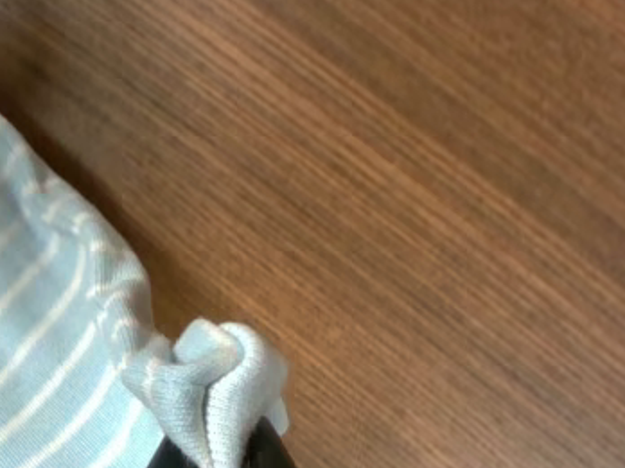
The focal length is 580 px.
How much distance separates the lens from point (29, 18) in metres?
0.157

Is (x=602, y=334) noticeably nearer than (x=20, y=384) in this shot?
No

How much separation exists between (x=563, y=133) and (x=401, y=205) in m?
0.050

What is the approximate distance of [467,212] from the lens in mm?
170

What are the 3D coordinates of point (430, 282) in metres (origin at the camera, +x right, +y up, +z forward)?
(0.032, -0.013, 0.168)

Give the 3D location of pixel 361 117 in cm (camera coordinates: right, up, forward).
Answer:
(1.3, 3.3, 16.7)

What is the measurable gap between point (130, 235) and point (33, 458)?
0.213 ft

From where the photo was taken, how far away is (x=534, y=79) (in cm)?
17.3

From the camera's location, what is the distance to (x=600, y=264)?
0.570ft

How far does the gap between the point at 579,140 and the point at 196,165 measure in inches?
4.24

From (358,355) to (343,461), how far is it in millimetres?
29

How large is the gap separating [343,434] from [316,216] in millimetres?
61

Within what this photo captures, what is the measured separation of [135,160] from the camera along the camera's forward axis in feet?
0.524

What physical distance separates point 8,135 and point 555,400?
0.169m

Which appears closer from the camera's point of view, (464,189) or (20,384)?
(20,384)

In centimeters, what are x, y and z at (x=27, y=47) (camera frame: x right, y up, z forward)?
(-8.2, 5.4, 15.7)

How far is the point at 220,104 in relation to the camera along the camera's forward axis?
0.163m

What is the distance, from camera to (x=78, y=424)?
14.8cm

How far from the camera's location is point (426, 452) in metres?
0.167

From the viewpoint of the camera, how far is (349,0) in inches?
6.62
